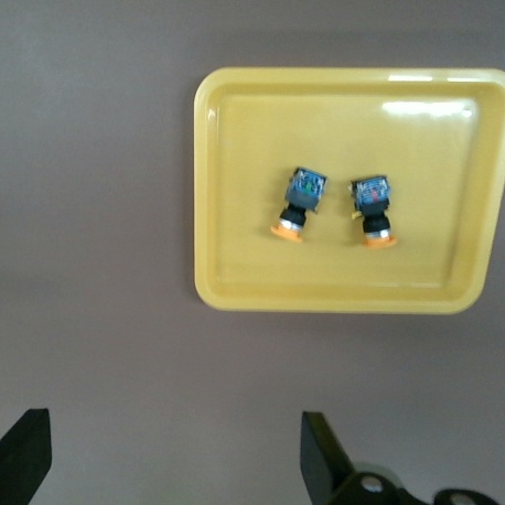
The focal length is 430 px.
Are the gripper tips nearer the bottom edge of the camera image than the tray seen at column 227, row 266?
Yes.
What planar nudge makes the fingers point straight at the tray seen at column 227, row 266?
About 1.5 inches to the right and 0.7 inches up.
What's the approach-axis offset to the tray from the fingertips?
14.2 inches along the approach axis.
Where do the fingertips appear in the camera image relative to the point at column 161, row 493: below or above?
The fingertips appear above the point at column 161, row 493 in the camera image.
